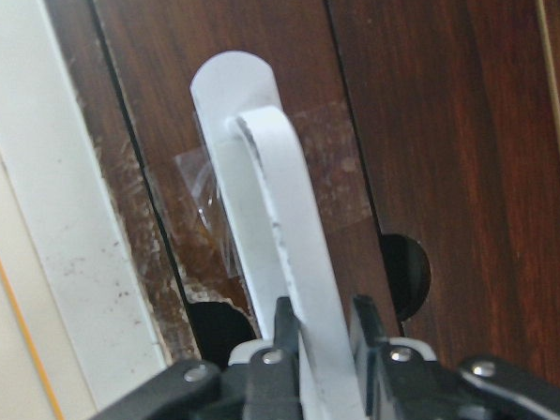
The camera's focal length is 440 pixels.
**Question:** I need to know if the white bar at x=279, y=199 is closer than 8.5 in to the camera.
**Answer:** yes

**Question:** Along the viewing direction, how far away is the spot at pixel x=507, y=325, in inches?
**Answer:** 7.8 in.

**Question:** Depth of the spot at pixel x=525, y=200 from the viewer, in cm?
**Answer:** About 19.5 cm from the camera.

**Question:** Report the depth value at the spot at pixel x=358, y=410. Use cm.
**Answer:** It's roughly 14.0 cm from the lens.

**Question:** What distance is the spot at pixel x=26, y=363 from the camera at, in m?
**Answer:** That's 0.152 m.

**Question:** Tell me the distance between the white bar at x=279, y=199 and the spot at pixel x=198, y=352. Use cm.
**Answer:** Looks like 7.0 cm.

